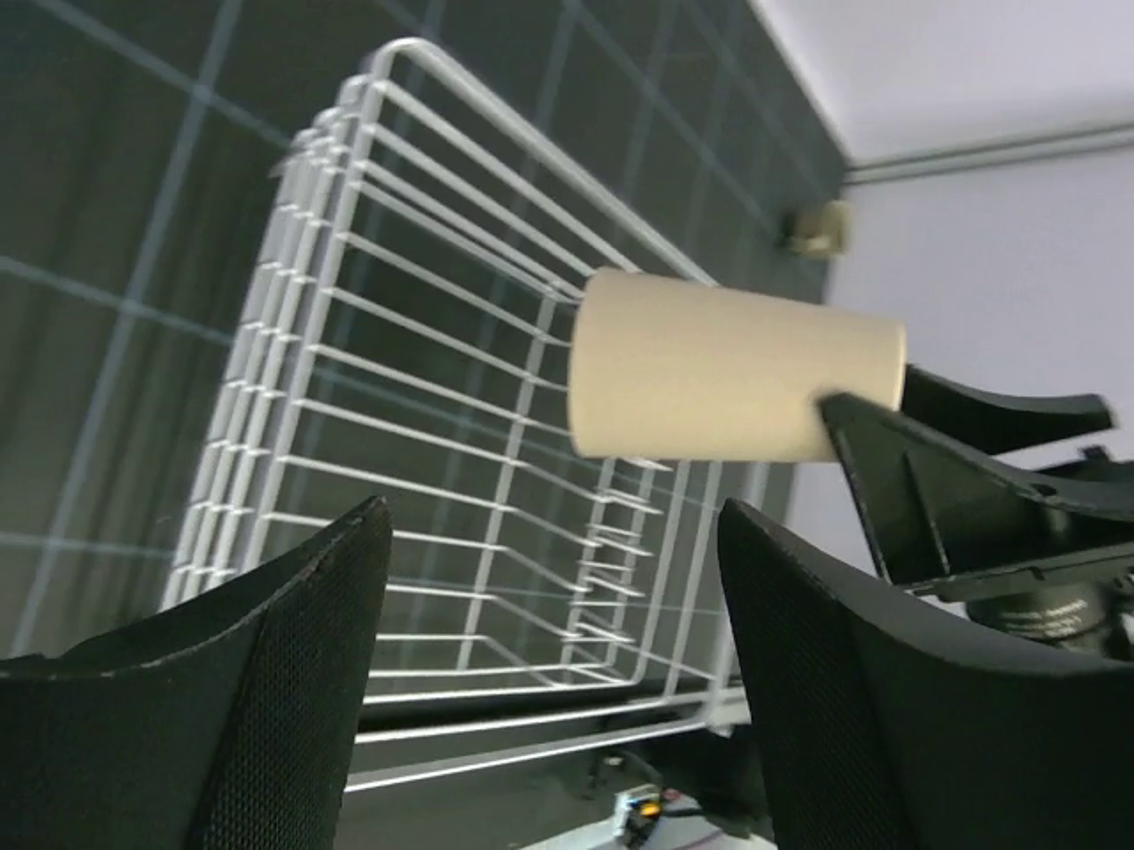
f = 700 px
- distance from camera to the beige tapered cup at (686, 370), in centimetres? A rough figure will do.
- 27 centimetres
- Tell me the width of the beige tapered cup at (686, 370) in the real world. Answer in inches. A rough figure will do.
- 3 inches
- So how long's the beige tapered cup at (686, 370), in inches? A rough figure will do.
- 5 inches
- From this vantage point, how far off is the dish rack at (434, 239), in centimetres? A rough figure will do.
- 43 centimetres
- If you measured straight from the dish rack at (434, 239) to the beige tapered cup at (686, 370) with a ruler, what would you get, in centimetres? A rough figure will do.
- 23 centimetres
